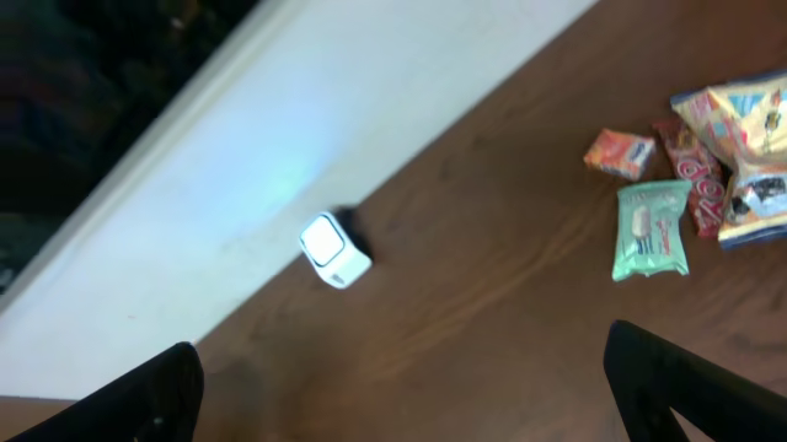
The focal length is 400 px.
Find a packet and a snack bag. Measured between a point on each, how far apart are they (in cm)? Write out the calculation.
Packet: pixel (733, 112), depth ≈ 45.5 cm
Snack bag: pixel (648, 253), depth ≈ 48.4 cm
Gap across the image ≈ 18.3 cm
Depth gap = 48.4 - 45.5 = 2.9 cm
Distance = √(gap across the image² + depth gap²) = √(18.3² + 2.9²) = 18.5 cm
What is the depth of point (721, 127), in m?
0.466
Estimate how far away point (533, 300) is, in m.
0.557
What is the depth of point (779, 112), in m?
0.437
